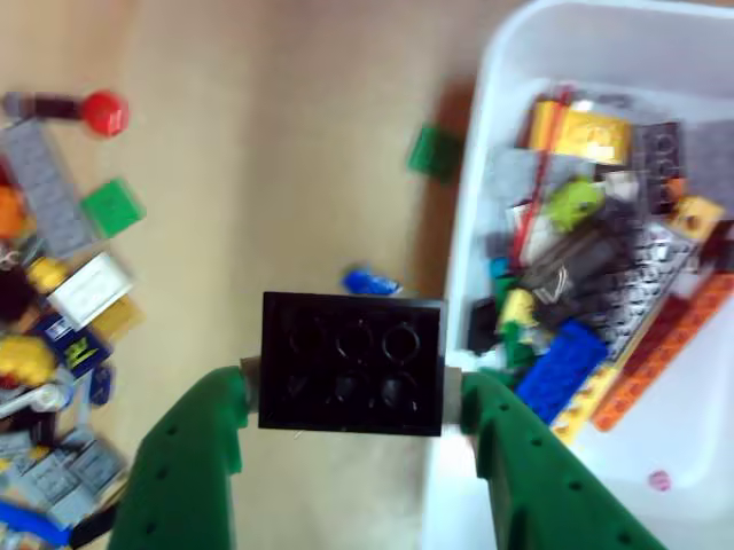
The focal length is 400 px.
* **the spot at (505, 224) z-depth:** 14 centimetres
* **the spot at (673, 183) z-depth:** 13 centimetres
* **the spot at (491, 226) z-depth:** 14 centimetres
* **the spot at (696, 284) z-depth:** 13 centimetres
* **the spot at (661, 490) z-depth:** 14 centimetres
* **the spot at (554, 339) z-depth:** 13 centimetres
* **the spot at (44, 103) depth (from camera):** 15 centimetres
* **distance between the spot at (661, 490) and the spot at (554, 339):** 7 centimetres
